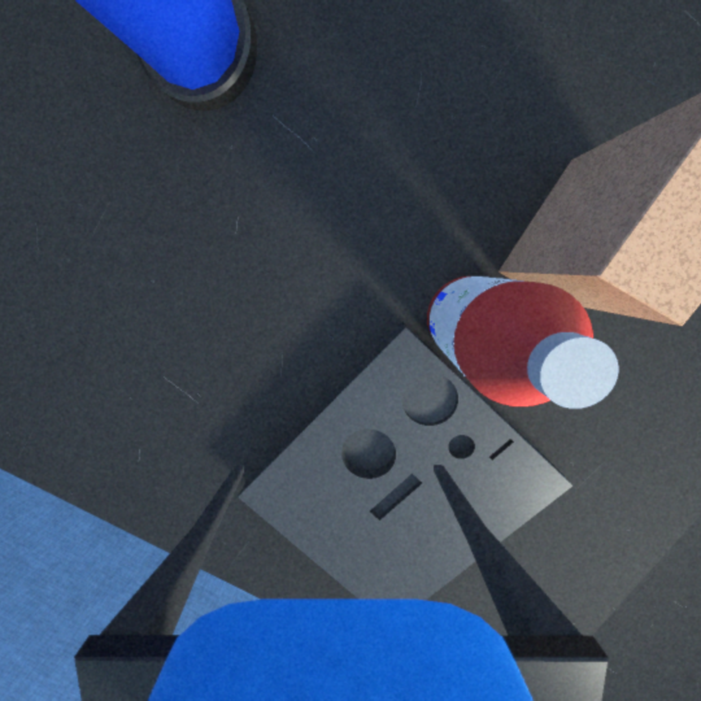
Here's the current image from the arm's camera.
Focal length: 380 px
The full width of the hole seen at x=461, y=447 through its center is 2.2 cm.
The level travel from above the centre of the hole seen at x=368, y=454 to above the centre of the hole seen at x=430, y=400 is 7.1 cm.
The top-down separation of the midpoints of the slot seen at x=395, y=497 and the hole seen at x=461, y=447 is 7.3 cm.
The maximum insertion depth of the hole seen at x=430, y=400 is 0.6 cm.
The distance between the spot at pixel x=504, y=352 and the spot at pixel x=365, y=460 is 19.5 cm.
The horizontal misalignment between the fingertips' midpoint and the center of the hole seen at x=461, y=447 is 10.9 cm.
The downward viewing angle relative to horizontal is 77 degrees.
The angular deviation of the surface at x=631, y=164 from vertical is 0 degrees.
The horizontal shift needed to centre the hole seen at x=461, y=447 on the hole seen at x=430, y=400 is 5.0 cm.
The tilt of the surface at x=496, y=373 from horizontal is 58 degrees.
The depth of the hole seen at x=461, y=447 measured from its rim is 1.1 cm.
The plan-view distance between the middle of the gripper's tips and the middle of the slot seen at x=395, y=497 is 11.4 cm.
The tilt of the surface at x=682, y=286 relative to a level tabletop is 0 degrees.
